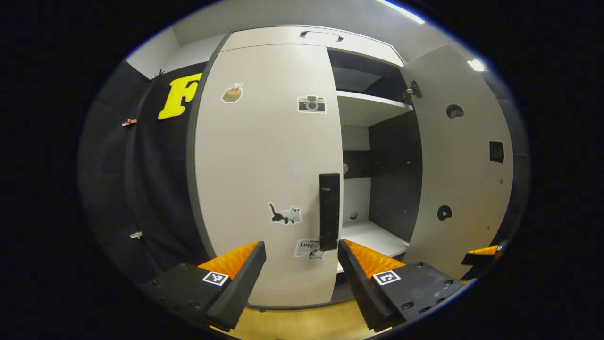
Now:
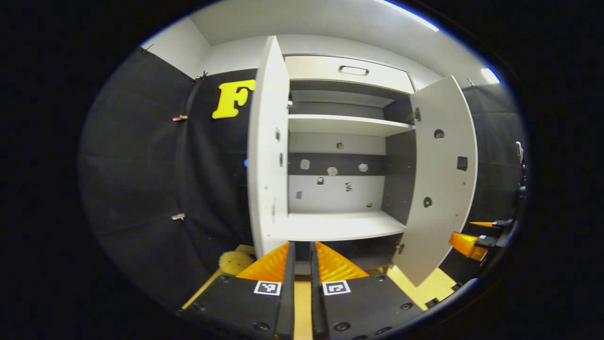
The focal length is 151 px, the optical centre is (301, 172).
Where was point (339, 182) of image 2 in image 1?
hidden
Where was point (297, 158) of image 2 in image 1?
hidden
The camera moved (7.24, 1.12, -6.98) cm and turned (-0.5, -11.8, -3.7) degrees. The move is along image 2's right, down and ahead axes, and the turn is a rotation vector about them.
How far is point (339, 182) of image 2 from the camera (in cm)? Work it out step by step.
In image 1: hidden, so can't triangulate
Depth by eye ≈ 68.2 cm
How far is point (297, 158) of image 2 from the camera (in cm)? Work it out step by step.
In image 1: hidden, so can't triangulate
Depth by eye ≈ 68.9 cm
